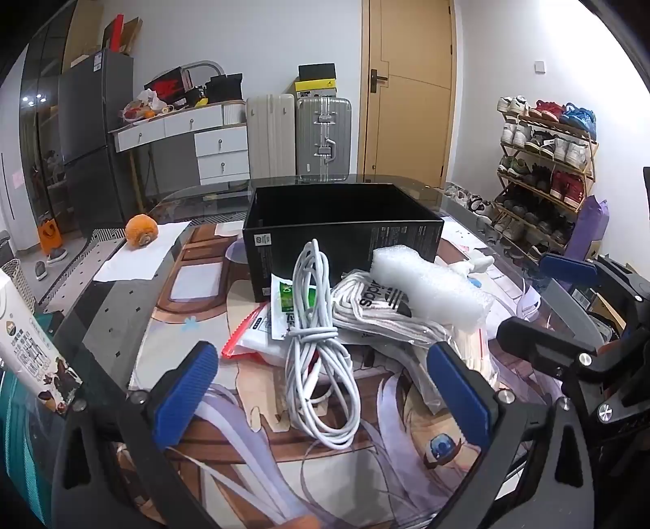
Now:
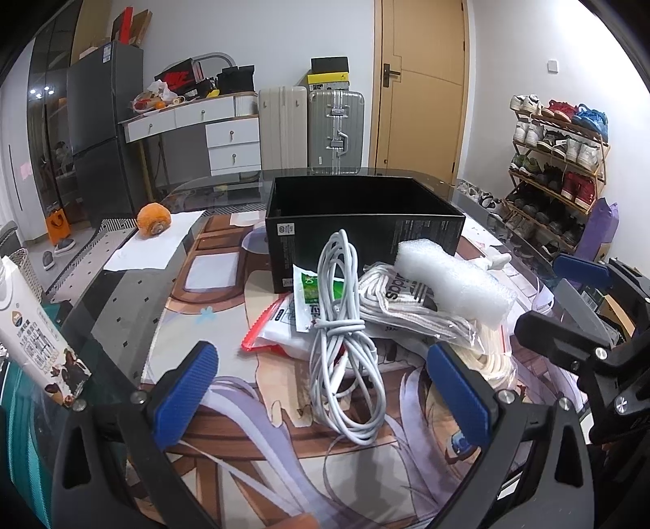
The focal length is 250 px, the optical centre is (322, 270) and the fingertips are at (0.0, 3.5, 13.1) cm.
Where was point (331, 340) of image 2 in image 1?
[304, 347]
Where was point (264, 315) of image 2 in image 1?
[244, 324]
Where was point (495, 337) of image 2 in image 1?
[473, 341]
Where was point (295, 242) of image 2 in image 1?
[273, 252]
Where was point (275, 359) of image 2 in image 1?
[254, 367]
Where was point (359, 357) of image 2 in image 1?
[332, 364]
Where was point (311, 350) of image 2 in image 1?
[286, 358]
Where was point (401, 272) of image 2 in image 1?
[376, 278]
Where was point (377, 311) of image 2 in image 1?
[352, 318]
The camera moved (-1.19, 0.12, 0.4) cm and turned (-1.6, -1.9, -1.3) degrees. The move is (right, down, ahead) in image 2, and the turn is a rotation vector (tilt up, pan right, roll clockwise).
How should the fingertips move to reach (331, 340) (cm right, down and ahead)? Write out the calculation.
Same point in image 1: (304, 347)
Lens distortion: small
With the camera's turn undone = (304, 347) rotated by (1.6, 1.9, 1.3) degrees = (311, 339)
Disparity in x = 311 − 331 = -20 px
Pixels from centre = 311 − 322 = -11 px
Depth = (focal length × move right − pixels from centre × move ahead) / disparity = (250 × (-1.19) − (-11) × 0.4) / (-20) = (-297.5 − (-4.4)) / (-20) = -293.1 / (-20) = 14.7 cm
Right of the camera = (x − centre x) × depth / focal length = (331 − 322) × 14.7 / 250 = 0.5 cm
Down from the camera = (y − centre y) × depth / focal length = (340 − 270) × 14.7 / 250 = 4.1 cm
From the fingertips = (right, down, depth) − fingertips = (0.5, 4.1, 14.7) − (0.0, 3.5, 13.1) = (0.5, 0.6, 1.6) cm
Would closing now pinch that exact spot? maybe
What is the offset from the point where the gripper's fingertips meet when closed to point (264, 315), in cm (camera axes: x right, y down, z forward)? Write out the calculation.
Same point in image 1: (244, 324)
Lens distortion: too large to triangulate
Estimated depth ≈ 18.2 cm
Right of the camera ≈ -4.4 cm
Down from the camera ≈ 3.4 cm
From the fingertips = (right, down, depth) − fingertips = (-4.4, 3.4, 18.2) − (0.0, 3.5, 13.1) = (-4.4, -0.1, 5.1) cm
Would closing now pinch that exact spot? no
